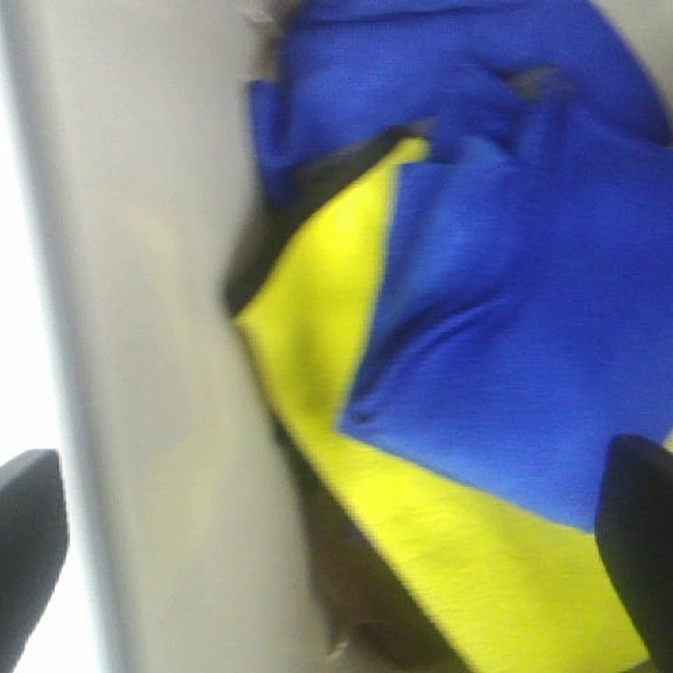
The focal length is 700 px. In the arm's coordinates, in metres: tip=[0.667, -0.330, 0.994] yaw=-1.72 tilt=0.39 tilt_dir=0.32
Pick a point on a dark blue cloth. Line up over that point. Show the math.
Dark blue cloth: at (368, 63)
Where the gripper would land: (380, 402)
Offset right in the picture ≈ -0.012 m
Offset up in the picture ≈ 0.133 m
Picture right, in the arm's axes = (cos(yaw), sin(yaw)) = (cos(-1.72), sin(-1.72)) = (-0.149, -0.989)
Picture up, in the arm's axes = (-sin(yaw), cos(yaw)) = (0.989, -0.149)
Move = offset right × picture right + offset up × picture up = -0.012 × (-0.149, -0.989) + 0.133 × (0.989, -0.149) = (0.133, -0.008) m
Target = tip + move = (0.667, -0.330) + (0.133, -0.008) = (0.800, -0.338) m
Distance to move = √(0.133² + (-0.008)²) = 0.133 m
Lined up before moving (within 0.02 m)? 0.133 ≥ 0.02, so no
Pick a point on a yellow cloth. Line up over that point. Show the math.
Yellow cloth: at (513, 585)
Where the gripper would land: (380, 402)
Offset right in the picture ≈ 0.044 m
Offset up in the picture ≈ -0.061 m
Picture right, in the arm's axes = (cos(yaw), sin(yaw)) = (cos(-1.72), sin(-1.72)) = (-0.149, -0.989)
Picture up, in the arm's axes = (-sin(yaw), cos(yaw)) = (0.989, -0.149)
Move = offset right × picture right + offset up × picture up = 0.044 × (-0.149, -0.989) + (-0.061) × (0.989, -0.149) = (-0.067, -0.034) m
Target = tip + move = (0.667, -0.330) + (-0.067, -0.034) = (0.600, -0.364) m
Distance to move = √((-0.067)² + (-0.034)²) = 0.075 m
Lined up before moving (within 0.02 m)? 0.075 ≥ 0.02, so no
